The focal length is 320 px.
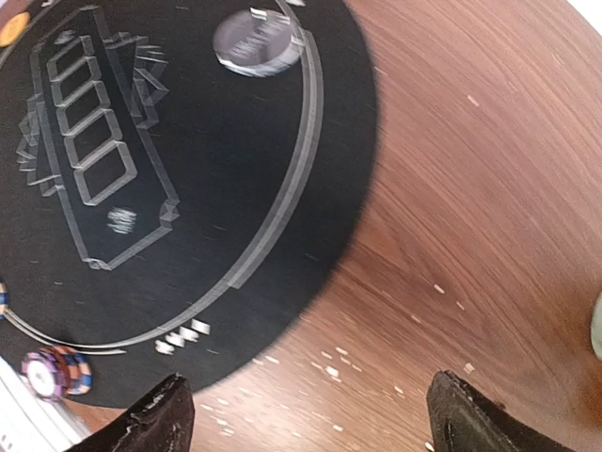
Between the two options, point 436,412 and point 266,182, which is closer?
point 436,412

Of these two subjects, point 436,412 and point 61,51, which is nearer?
point 436,412

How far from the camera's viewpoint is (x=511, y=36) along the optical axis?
23.0cm

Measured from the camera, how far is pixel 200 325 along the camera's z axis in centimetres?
19.6

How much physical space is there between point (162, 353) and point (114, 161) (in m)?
0.14

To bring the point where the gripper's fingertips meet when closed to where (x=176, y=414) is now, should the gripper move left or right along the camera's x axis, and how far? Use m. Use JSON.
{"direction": "left", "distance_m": 0.042}

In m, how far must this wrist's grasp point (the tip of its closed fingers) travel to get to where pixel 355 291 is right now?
0.11

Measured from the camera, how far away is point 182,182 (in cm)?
20.7

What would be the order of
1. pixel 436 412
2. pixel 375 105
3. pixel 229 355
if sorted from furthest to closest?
pixel 375 105 > pixel 229 355 > pixel 436 412

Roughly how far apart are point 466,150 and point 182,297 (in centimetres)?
22.6

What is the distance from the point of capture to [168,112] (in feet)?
0.70

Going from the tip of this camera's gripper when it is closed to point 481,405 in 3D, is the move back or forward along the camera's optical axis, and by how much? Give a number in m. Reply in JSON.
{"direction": "back", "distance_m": 0.027}

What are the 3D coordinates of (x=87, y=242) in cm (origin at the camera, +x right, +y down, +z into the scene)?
(-16.3, 1.4, 20.1)

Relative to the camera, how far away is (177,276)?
19.9 cm

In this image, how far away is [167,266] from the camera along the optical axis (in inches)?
7.87

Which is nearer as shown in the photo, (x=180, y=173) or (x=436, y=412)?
(x=436, y=412)

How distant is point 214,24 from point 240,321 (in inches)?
9.09

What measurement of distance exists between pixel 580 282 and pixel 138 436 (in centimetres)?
31.5

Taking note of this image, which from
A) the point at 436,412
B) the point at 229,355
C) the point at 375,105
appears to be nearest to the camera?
the point at 436,412

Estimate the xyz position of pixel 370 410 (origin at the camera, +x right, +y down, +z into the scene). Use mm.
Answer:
(45, 128, 192)

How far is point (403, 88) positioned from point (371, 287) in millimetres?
147

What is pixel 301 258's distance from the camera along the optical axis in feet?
0.66

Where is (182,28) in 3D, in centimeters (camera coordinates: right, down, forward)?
(-10.4, -16.4, 22.3)

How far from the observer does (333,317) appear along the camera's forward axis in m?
0.20

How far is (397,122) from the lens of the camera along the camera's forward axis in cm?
21.6

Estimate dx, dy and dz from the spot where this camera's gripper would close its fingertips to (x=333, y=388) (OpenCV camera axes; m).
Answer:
(0.017, 0.055, 0.102)

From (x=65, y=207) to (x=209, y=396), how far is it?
18.1 cm
